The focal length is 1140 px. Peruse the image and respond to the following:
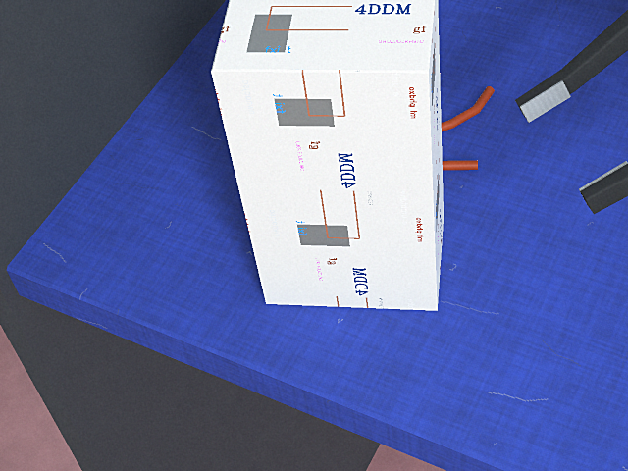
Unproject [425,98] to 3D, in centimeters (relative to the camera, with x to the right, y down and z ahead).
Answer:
(5.0, -6.1, 51.0)

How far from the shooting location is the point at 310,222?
23.21 inches

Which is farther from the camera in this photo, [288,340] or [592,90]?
[592,90]

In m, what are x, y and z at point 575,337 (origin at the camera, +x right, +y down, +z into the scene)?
(0.141, 0.055, 0.618)

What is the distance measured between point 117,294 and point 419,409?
192 mm

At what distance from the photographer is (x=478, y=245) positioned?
0.66 m

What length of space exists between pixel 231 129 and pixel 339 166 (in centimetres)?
5.5

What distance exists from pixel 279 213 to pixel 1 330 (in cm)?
129.2

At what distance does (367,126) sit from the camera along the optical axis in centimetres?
52.9

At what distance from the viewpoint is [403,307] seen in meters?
0.64

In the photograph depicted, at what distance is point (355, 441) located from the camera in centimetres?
147.5

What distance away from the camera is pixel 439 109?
592mm

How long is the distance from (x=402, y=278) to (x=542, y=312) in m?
0.08

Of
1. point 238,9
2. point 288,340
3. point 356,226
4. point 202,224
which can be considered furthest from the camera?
point 202,224

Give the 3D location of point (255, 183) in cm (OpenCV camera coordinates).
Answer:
(-2.9, -2.6, 57.0)

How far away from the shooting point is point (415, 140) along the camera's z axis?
1.747ft

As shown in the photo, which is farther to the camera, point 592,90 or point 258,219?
point 592,90

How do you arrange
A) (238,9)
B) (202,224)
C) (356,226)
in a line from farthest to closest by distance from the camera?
(202,224), (356,226), (238,9)

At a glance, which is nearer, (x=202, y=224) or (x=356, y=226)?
(x=356, y=226)

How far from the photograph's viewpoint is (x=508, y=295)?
64.0cm

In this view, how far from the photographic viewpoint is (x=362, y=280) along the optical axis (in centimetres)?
62.4

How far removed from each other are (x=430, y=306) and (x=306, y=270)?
73mm

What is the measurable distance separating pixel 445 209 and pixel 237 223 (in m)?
0.13
